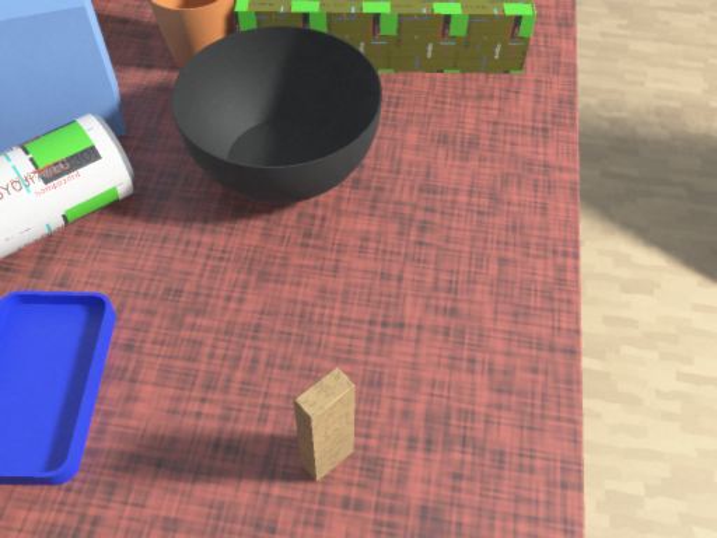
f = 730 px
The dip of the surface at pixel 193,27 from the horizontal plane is 82 deg.
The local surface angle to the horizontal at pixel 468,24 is 90 deg.
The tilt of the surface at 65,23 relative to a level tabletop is 90 deg.
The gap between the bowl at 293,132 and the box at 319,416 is 165mm.
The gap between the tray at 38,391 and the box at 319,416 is 136mm.
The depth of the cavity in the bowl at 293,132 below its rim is 71mm.
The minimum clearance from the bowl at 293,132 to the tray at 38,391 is 112mm.
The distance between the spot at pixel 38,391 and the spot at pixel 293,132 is 285mm.
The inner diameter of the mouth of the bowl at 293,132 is 153mm.
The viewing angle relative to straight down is 36 deg.
